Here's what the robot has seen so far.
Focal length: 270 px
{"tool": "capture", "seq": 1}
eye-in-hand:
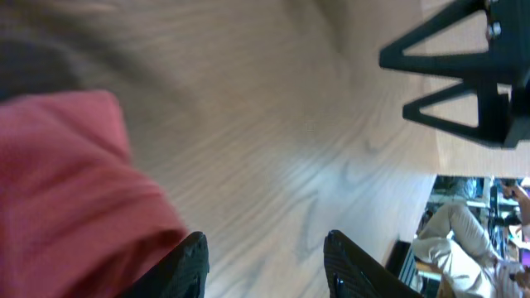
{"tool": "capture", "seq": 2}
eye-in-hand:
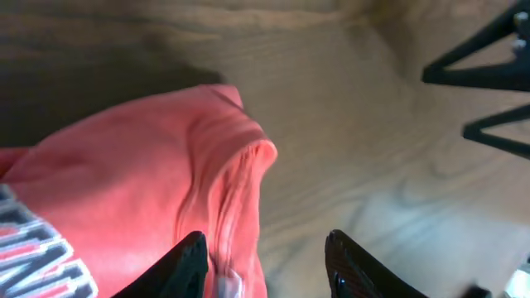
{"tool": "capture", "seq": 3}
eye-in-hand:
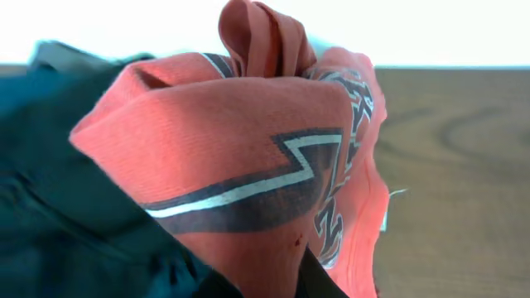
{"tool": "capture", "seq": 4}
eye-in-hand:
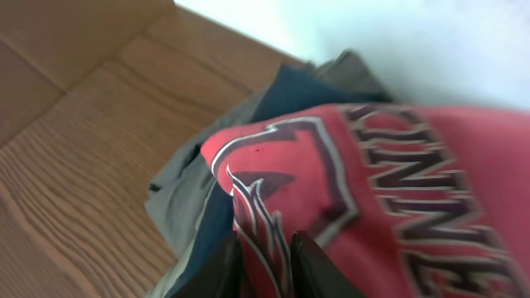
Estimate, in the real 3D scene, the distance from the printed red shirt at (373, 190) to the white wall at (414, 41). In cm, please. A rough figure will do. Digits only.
19
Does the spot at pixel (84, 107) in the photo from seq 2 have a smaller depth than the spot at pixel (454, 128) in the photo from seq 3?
yes
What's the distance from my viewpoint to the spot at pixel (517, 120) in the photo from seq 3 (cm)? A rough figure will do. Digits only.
32
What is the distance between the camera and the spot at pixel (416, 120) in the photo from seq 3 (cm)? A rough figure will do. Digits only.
33
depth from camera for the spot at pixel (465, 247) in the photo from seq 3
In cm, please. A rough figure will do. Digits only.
28
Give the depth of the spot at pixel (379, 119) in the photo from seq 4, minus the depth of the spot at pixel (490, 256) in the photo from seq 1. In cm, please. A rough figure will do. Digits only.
-129
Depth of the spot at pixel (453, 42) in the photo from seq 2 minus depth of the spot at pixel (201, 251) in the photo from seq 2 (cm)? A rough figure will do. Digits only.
30
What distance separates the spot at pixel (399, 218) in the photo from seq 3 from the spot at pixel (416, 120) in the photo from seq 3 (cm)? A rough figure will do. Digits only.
12
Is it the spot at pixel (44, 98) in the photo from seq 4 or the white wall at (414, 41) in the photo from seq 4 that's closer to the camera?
white wall at (414, 41) in the photo from seq 4
